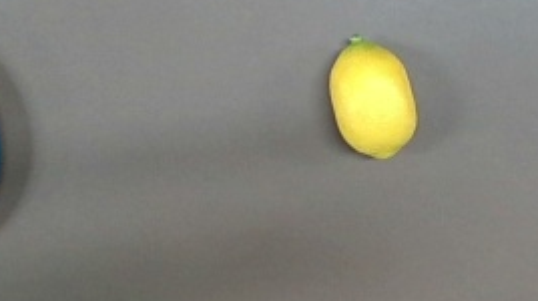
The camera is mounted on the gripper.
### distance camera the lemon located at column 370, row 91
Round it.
56 centimeters.

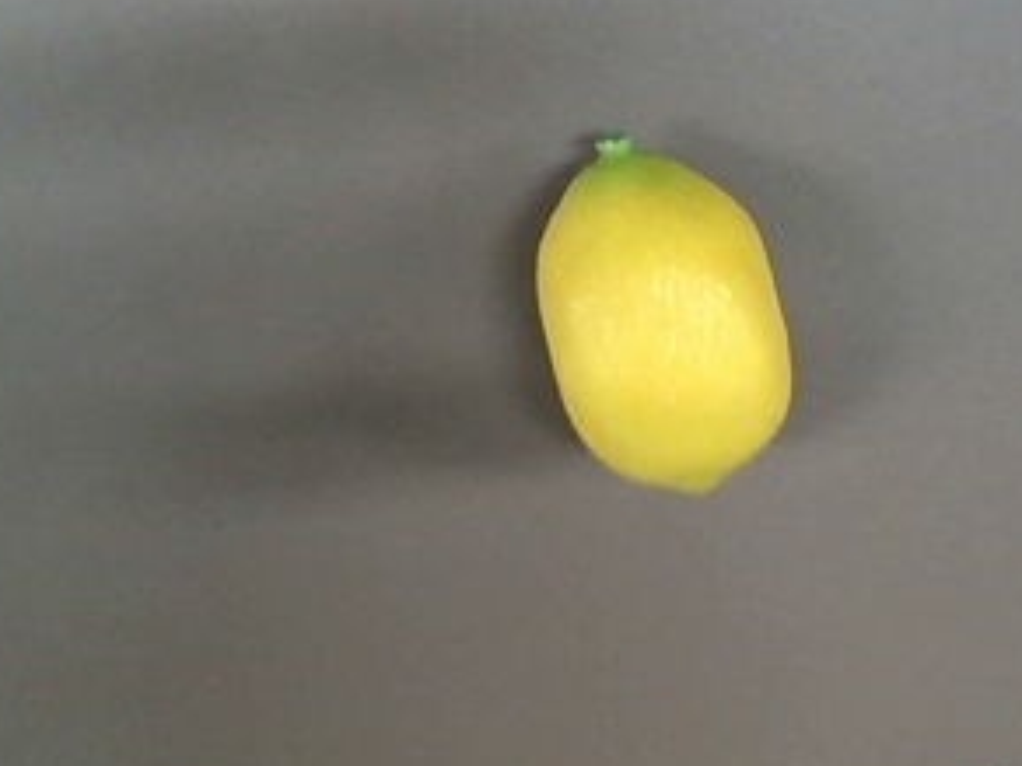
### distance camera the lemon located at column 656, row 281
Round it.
32 centimeters.

